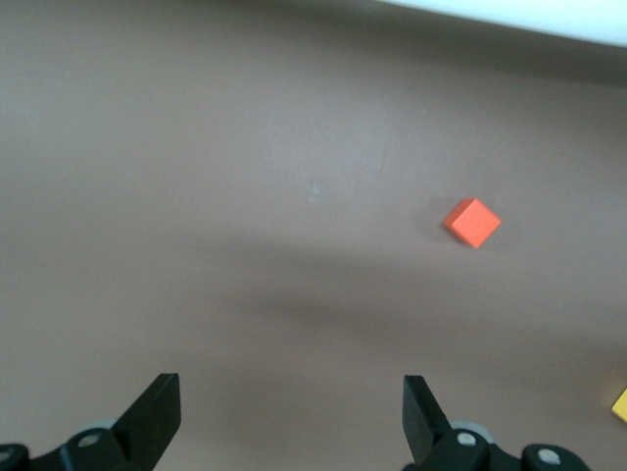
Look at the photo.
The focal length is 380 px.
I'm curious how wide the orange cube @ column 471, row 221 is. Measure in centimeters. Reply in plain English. The estimated width of the orange cube @ column 471, row 221 is 6.1cm.
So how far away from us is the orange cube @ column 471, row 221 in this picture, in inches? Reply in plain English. Looking through the camera, the orange cube @ column 471, row 221 is about 20.4in away.
